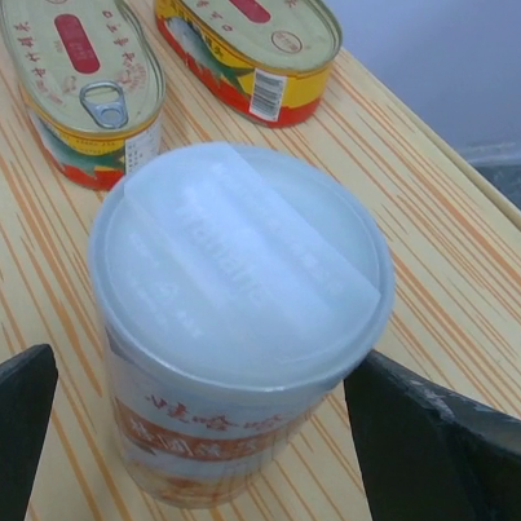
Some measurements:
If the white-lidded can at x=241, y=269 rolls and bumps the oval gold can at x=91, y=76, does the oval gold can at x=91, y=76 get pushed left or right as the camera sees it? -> Left.
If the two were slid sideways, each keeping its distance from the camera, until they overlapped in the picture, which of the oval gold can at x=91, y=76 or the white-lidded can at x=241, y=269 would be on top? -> The white-lidded can.
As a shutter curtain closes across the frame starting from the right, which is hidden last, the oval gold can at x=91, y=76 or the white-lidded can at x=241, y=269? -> The oval gold can.
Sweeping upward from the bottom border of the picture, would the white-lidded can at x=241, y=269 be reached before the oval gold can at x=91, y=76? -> Yes.
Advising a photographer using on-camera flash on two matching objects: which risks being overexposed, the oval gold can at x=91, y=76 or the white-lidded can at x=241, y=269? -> The white-lidded can.
